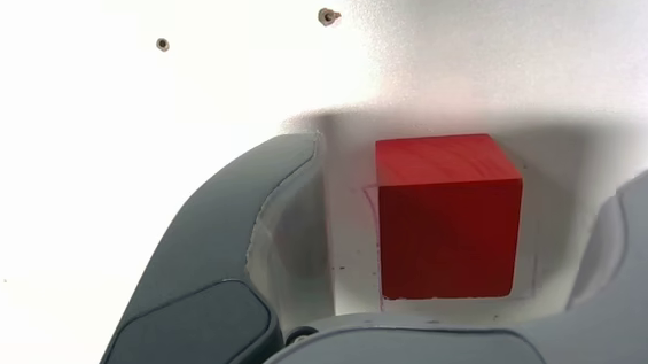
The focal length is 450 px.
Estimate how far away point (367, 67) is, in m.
0.150
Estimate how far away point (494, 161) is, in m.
0.135
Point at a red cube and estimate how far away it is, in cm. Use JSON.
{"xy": [449, 215], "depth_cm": 12.8}
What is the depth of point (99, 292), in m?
0.201
